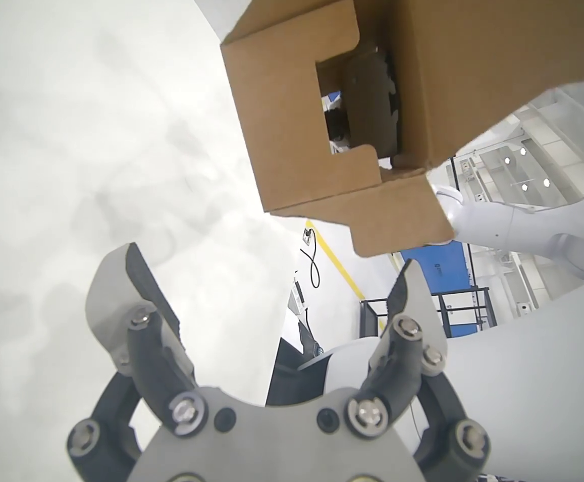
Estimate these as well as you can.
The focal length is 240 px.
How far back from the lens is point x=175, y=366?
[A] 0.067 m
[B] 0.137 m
A
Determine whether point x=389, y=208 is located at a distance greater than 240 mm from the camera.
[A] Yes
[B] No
B
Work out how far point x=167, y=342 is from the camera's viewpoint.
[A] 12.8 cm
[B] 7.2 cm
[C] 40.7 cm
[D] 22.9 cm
B
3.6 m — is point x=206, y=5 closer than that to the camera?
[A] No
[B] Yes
B
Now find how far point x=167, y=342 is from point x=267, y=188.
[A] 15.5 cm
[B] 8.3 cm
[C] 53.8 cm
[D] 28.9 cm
B
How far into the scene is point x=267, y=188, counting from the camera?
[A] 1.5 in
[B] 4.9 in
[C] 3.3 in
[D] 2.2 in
B
